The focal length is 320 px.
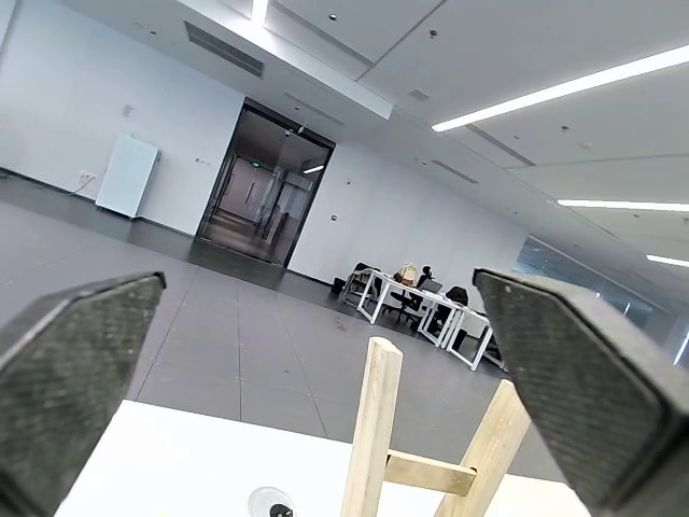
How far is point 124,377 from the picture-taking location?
0.077 meters

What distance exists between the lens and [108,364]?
70mm

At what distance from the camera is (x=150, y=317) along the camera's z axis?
0.088 metres

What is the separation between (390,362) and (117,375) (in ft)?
0.729

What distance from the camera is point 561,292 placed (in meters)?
0.064

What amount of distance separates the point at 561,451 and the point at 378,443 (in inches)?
9.30

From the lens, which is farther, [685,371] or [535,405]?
[535,405]

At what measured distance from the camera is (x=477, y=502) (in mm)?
319

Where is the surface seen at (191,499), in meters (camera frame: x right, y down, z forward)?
(-0.149, 0.234, 0.331)

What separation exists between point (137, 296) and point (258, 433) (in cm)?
44.8

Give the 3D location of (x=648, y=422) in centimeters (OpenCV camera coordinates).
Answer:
(4.4, 2.2, 4.6)

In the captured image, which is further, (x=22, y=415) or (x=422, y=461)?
(x=422, y=461)

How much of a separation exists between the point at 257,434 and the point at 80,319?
46.4 cm

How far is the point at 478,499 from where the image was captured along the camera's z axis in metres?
0.319

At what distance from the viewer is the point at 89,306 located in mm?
64

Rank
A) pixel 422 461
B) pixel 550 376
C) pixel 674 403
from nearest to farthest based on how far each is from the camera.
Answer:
pixel 674 403, pixel 550 376, pixel 422 461

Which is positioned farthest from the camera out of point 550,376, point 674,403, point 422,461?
point 422,461

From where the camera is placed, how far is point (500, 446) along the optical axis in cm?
32.2

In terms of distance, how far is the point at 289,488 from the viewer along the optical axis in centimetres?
39.5

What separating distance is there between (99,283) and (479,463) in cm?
37.8

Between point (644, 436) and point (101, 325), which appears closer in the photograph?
point (644, 436)

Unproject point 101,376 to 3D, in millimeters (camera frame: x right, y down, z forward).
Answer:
(-49, 23, 68)
